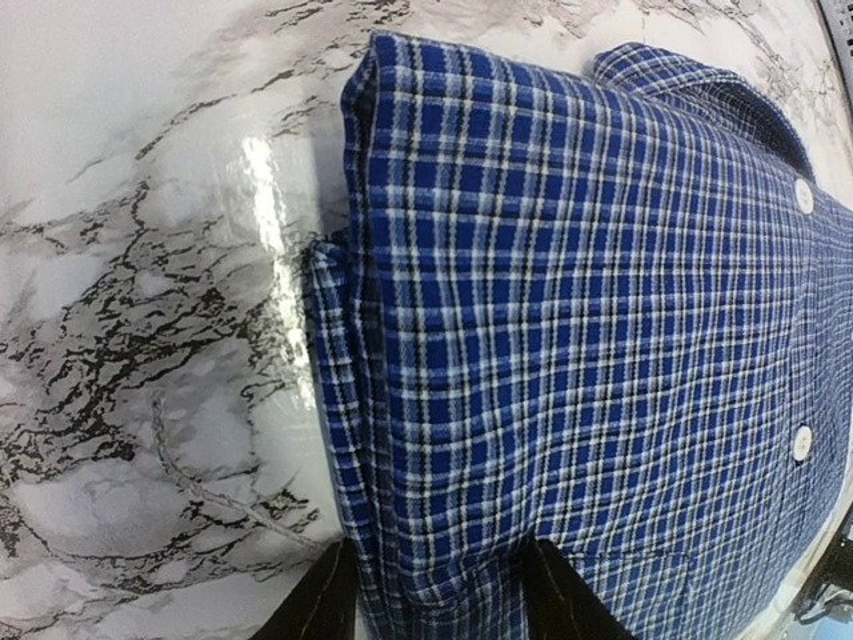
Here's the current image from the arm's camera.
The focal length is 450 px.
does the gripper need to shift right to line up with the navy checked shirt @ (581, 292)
yes
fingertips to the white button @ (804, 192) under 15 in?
yes
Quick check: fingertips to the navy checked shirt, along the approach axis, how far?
0.8 in
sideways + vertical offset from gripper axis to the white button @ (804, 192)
5.0 in to the right, 3.2 in up
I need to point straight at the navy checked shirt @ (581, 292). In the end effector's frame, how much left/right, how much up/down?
1.1 in to the right, 2.3 in up
